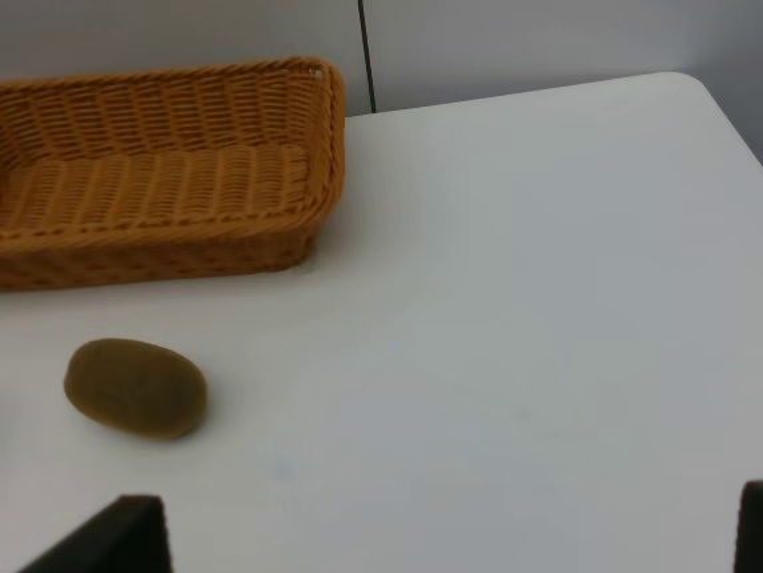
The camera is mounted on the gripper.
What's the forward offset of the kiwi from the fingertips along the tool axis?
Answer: 11.3 inches.
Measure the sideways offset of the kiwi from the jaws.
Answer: Left: 6.1 inches.
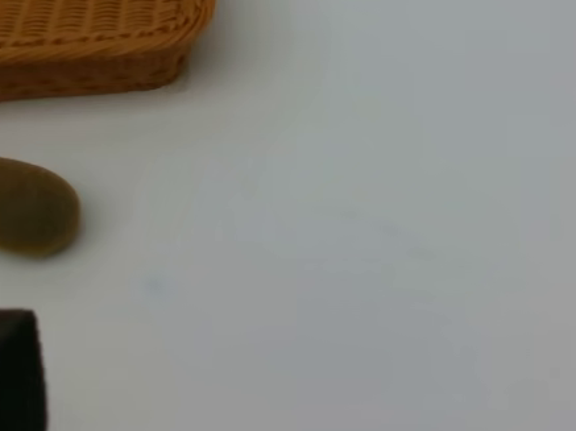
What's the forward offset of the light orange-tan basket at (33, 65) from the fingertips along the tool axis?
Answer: 15.1 inches.
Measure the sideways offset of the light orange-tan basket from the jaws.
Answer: Left: 6.6 inches.
